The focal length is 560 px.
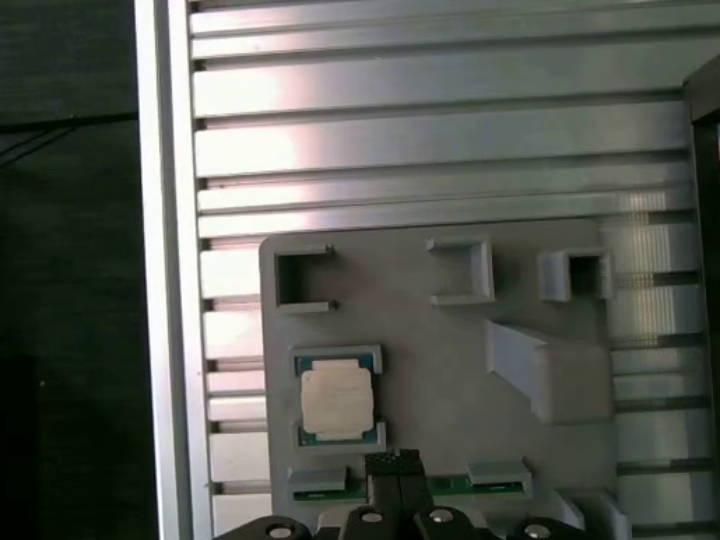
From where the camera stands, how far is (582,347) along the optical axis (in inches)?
8.43

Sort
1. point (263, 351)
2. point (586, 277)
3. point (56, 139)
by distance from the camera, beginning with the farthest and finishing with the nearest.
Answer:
1. point (56, 139)
2. point (263, 351)
3. point (586, 277)

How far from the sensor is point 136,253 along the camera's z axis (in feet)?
3.994

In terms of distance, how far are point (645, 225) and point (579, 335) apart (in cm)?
8.2

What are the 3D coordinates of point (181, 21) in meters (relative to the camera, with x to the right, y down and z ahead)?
(-0.120, -0.166, 0.366)

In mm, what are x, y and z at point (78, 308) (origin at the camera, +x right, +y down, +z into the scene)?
(-620, 85, 1220)

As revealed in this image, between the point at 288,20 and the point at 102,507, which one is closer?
the point at 288,20

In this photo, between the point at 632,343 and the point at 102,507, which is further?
the point at 102,507

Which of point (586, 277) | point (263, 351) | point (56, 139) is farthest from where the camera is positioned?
point (56, 139)

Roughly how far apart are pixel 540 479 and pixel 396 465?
0.780 ft

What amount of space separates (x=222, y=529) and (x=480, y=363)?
198 mm

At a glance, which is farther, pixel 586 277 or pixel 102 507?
pixel 102 507

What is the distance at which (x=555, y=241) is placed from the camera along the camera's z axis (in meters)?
0.352

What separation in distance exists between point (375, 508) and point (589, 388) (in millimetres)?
127

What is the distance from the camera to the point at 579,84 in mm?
356

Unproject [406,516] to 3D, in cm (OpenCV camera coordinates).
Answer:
(1.0, 5.4, 12.1)

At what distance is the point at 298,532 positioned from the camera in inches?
4.14

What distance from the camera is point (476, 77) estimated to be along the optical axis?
35.9 cm

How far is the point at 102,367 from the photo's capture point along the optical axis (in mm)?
1212

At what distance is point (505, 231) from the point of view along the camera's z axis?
353 mm

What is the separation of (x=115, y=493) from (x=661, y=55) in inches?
50.48

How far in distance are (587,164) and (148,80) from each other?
29.4 centimetres

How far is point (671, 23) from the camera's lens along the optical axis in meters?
0.354
